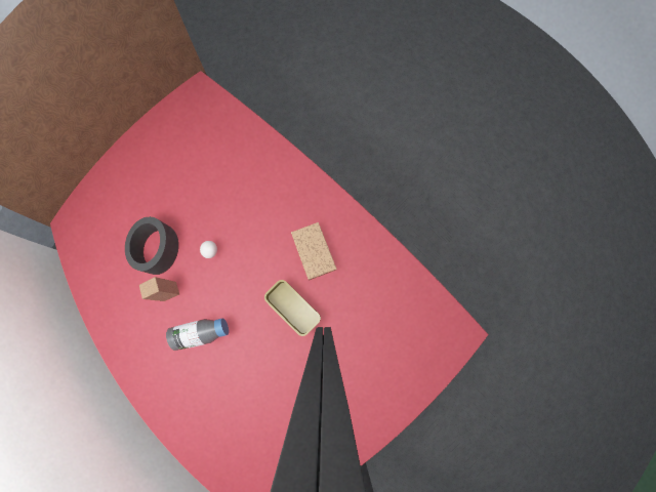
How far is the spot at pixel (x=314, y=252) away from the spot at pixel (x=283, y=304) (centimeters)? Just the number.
10
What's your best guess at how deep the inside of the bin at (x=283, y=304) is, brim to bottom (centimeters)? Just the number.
2
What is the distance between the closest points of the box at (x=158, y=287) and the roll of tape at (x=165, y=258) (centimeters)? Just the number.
3
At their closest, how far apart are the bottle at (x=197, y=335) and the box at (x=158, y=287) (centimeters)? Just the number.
5
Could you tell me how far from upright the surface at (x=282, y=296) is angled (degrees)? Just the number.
90
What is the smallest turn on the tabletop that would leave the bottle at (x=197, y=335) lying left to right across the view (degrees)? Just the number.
17
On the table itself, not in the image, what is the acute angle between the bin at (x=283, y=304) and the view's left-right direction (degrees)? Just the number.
44
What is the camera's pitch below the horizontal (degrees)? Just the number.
76
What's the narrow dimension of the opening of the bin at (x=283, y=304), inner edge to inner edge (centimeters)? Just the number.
4
